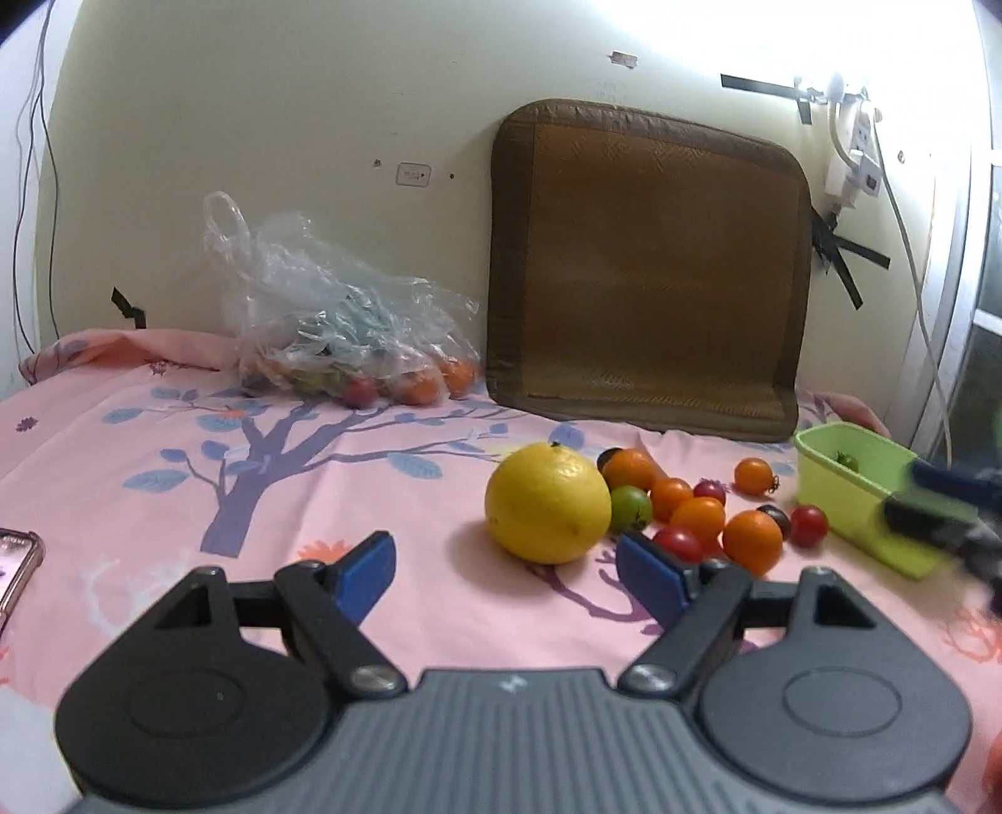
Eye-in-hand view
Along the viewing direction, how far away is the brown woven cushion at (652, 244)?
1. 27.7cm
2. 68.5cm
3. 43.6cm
3

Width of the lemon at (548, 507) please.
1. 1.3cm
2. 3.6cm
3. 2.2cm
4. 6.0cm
4

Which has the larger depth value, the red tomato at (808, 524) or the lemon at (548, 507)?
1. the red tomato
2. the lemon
1

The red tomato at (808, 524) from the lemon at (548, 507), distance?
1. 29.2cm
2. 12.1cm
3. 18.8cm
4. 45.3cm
3

